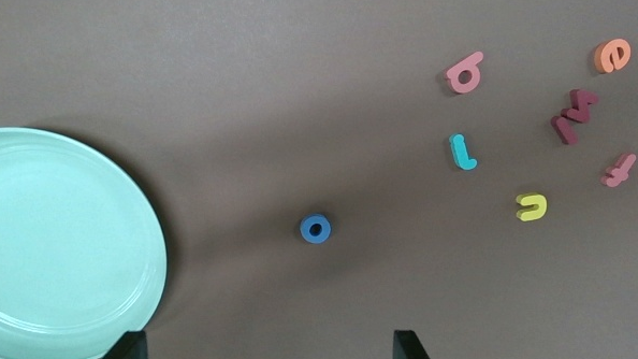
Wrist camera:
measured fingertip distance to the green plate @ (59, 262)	25.2 cm
